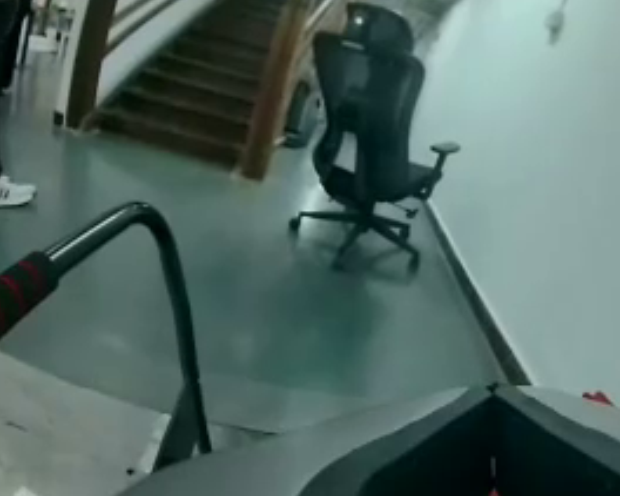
Depth reading at the wooden staircase at column 198, row 78? 3.18 meters
the depth at the black swivel office chair at column 369, row 130? 1.39 meters
I want to know how far point column 369, row 325 is from the camera. 1.31 meters
Which is further into the scene, point column 560, row 151 or point column 311, row 271? point column 311, row 271
Find the distance between point column 614, row 81 and the black swivel office chair at column 369, row 130. 0.93 meters
Am I right that point column 383, row 55 is closer to the camera than point column 614, row 81, or not? no
How far away does point column 546, row 81 sit from the point where this was shot? 1.16 meters
Distance between point column 546, row 81 and the wooden staircase at column 198, row 78 please 2.93 meters
